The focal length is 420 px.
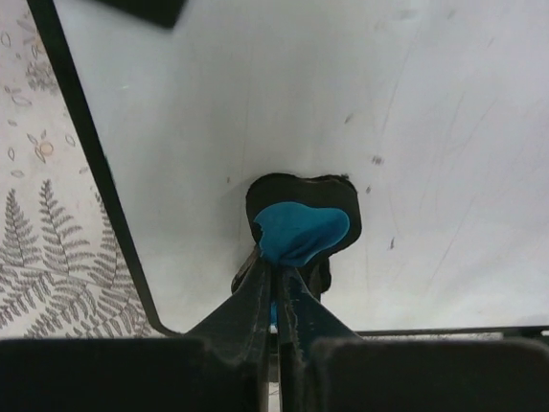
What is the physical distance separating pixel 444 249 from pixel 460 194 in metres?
0.031

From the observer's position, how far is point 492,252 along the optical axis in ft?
0.571

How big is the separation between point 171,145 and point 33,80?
17.0 centimetres

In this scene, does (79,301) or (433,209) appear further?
(79,301)

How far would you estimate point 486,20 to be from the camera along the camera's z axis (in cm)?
10.4

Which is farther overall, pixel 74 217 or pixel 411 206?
pixel 74 217

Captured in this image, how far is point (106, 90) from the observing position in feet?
0.370

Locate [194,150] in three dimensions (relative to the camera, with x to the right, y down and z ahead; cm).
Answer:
(-2.5, -1.7, 13.1)

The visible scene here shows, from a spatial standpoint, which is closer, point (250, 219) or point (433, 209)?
point (250, 219)

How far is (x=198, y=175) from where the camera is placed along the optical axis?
13.9cm

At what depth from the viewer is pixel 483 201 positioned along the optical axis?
0.495 ft

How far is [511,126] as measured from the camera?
0.128 meters

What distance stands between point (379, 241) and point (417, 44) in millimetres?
80

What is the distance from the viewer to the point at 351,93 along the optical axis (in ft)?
0.386

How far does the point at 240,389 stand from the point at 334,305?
0.161 metres

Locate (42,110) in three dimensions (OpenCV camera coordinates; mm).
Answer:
(-136, -56, 245)

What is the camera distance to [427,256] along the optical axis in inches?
6.83

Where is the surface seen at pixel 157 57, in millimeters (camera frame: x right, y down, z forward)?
(-30, -38, 108)

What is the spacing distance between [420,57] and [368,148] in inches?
1.25

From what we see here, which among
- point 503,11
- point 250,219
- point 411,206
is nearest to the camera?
point 503,11

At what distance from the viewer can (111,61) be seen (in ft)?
0.352

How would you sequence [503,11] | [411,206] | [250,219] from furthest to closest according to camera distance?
[411,206]
[250,219]
[503,11]

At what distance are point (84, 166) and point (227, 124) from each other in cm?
15.5
